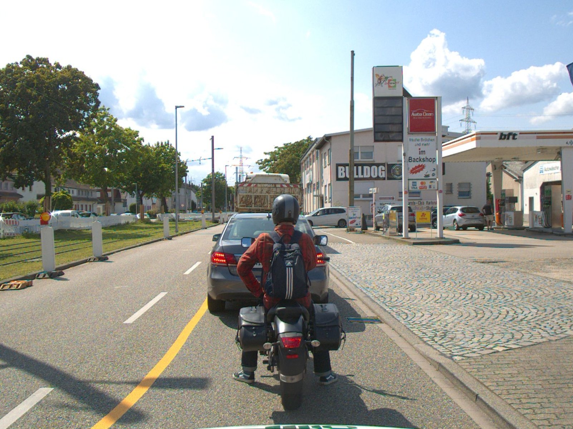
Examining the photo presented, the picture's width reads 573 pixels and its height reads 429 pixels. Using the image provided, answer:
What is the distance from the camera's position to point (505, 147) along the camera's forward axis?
29.0m

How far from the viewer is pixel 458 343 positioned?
6.62 meters

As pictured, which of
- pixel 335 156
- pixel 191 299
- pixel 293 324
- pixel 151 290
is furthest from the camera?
pixel 335 156

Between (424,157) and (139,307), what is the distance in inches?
747

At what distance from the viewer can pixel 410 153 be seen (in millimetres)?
25761

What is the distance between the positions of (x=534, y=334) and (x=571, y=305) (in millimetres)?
2127

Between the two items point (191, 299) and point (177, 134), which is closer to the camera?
point (191, 299)

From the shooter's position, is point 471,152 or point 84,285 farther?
point 471,152

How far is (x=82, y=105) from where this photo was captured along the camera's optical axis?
135ft

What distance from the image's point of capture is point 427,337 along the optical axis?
6.97 meters

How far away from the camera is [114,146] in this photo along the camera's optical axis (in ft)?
182

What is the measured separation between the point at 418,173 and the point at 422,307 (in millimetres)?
17520

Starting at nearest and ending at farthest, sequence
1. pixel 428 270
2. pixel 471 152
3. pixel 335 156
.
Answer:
pixel 428 270
pixel 471 152
pixel 335 156

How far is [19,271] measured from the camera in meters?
14.6

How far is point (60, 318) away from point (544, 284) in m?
8.43

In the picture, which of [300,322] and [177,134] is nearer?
[300,322]

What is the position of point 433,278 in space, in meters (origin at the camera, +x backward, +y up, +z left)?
(-12.19, -1.29, -3.09)

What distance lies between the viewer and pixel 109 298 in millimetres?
10366

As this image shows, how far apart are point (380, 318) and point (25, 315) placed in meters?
5.43

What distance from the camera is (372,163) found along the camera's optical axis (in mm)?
49790

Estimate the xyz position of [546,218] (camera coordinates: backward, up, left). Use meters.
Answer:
(-30.97, -0.22, -13.85)

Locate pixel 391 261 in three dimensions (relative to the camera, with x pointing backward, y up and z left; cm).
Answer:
(-1638, -127, -298)

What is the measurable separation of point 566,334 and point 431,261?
937 centimetres
